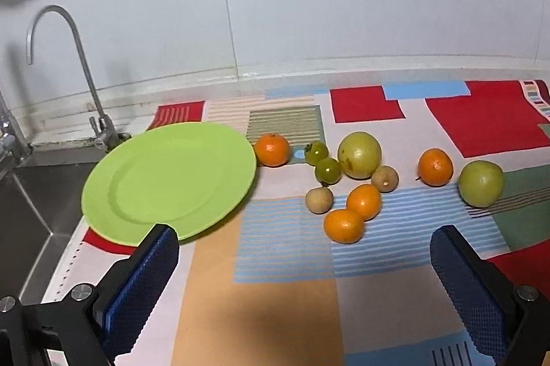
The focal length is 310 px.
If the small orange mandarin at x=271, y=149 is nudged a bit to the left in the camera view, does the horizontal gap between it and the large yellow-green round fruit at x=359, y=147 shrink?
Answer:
No.
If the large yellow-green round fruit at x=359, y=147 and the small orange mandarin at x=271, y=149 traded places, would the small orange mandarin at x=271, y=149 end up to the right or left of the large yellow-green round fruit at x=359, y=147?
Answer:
Right.
